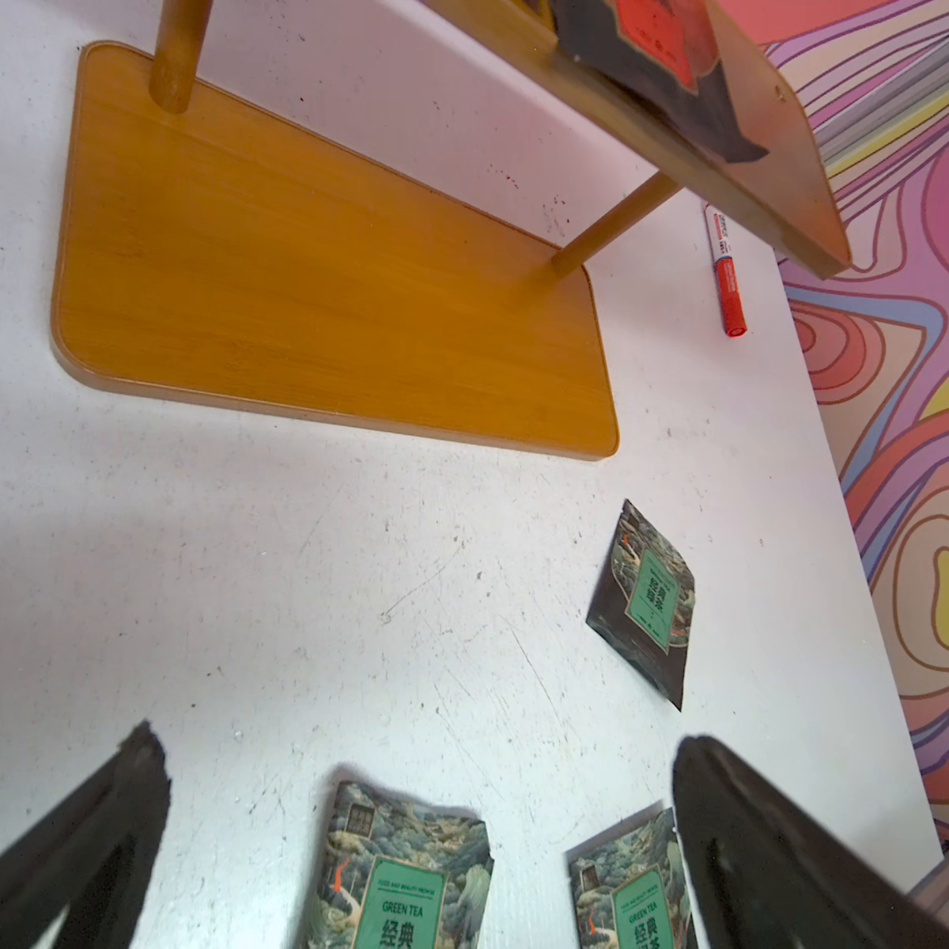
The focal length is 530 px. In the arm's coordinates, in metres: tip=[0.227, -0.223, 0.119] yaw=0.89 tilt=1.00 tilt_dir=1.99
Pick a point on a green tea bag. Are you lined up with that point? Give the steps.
Green tea bag: pixel (403, 878)
Where the gripper would land if lowered straight down: (237, 733)
Gap right in the picture ≈ 0.063 m
Gap up in the picture ≈ -0.046 m
Picture right, in the arm's axes = (cos(yaw), sin(yaw)) = (cos(0.89), sin(0.89)) = (0.629, 0.777)
Picture up, in the arm's axes = (-sin(yaw), cos(yaw)) = (-0.777, 0.629)
Move = gap right * picture right + gap up * picture up = 0.063 * (0.629, 0.777) + (-0.046) * (-0.777, 0.629) = (0.075, 0.020) m
Goal = tip + move = (0.227, -0.223) + (0.075, 0.020) = (0.302, -0.203) m
Distance to move = sqrt(0.075^2 + 0.020^2) = 0.078 m
Lined up (within 0.02 m)? 0.078 >= 0.02, so no
